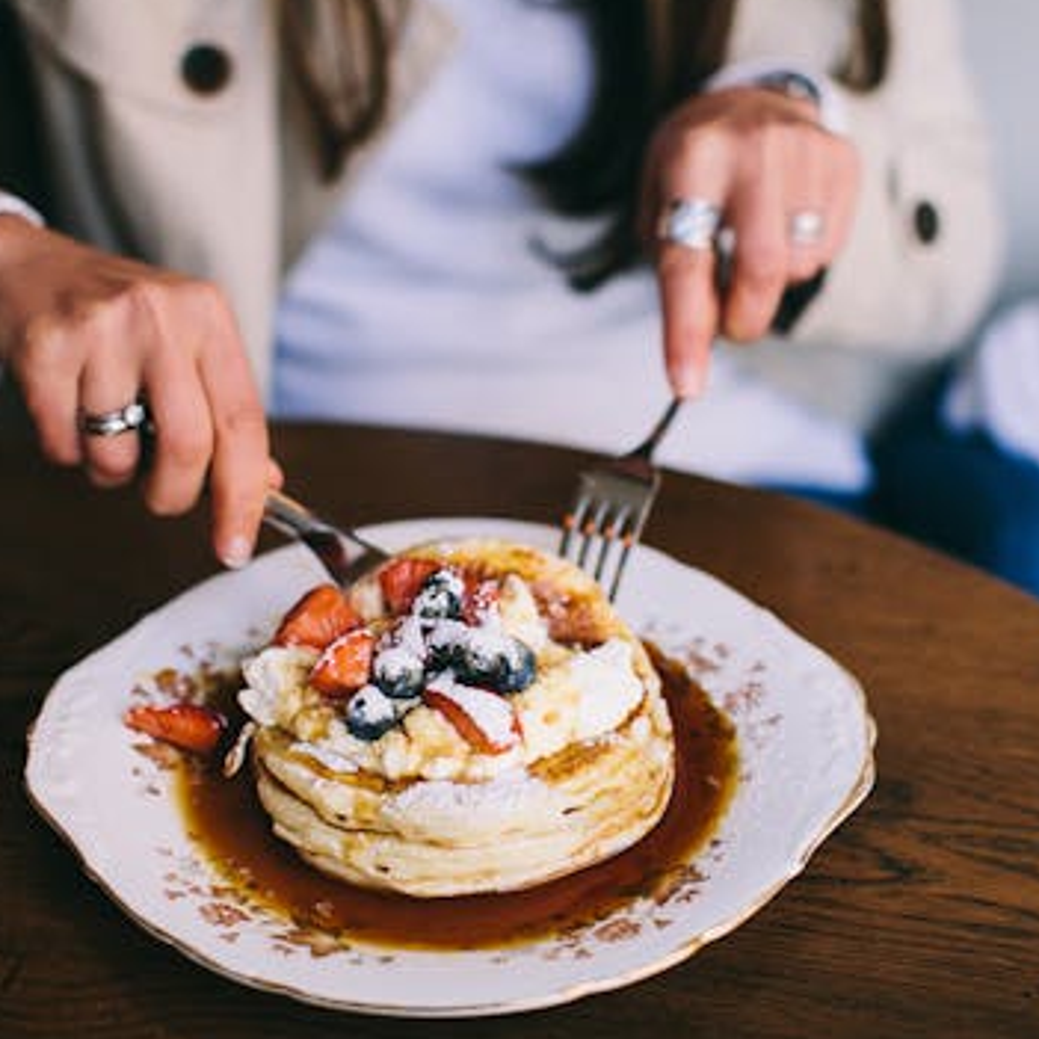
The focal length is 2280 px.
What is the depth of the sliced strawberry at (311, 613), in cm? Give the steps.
Edge pixels: (273, 643), (349, 596)
True size ~ 2.4 cm
Apparent size = sqrt((349 - 273)**2 + (643 - 596)**2) = 89 px
Depth = focal length * true size / apparent size = 2280 * 2.4 / 89 = 61.5 cm
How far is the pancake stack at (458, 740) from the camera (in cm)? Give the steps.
Edge pixels: (241, 737), (674, 735)
True size ~ 10.9 cm
Apparent size = sqrt((674 - 241)**2 + (737 - 735)**2) = 433 px
Depth = focal length * true size / apparent size = 2280 * 10.9 / 433 = 57.4 cm
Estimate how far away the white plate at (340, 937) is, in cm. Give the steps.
Edge pixels: (25, 784), (872, 784)
True size ~ 21.2 cm
Apparent size = 872 - 25 = 847 px
Depth = focal length * true size / apparent size = 2280 * 21.2 / 847 = 57.1 cm
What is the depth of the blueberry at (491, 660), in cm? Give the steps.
Edge pixels: (457, 659), (535, 660)
True size ~ 2.0 cm
Apparent size = sqrt((535 - 457)**2 + (660 - 659)**2) = 78 px
Depth = focal length * true size / apparent size = 2280 * 2.0 / 78 = 58.5 cm
